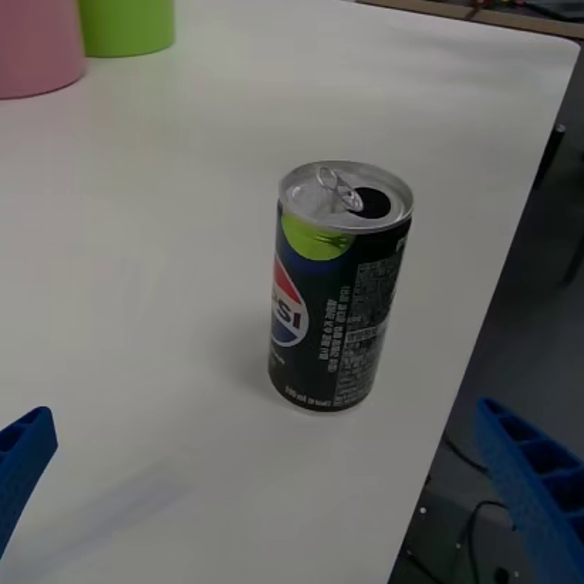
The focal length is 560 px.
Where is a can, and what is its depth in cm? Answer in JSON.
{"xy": [340, 284], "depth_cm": 21.1}
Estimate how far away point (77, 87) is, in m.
0.567
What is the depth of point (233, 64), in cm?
63.8
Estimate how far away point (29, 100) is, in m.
0.536
